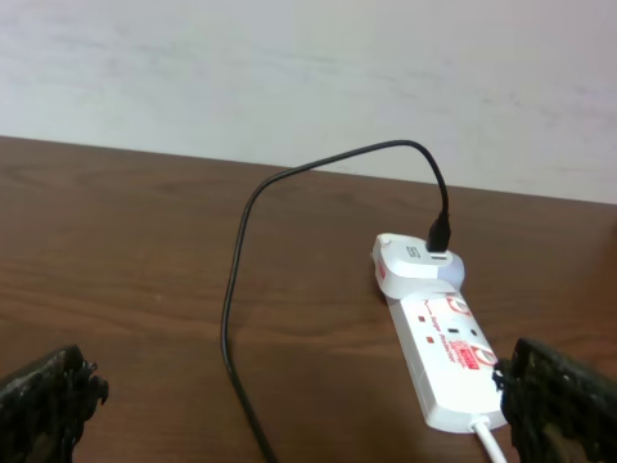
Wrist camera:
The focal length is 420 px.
Should the TCP slide left or right to align with the white adapter at (415, 263)? Tell me briefly. My answer: right.
The white adapter at (415, 263) is how far from the camera in centimetres? Tell me briefly. About 34.2 cm from the camera.
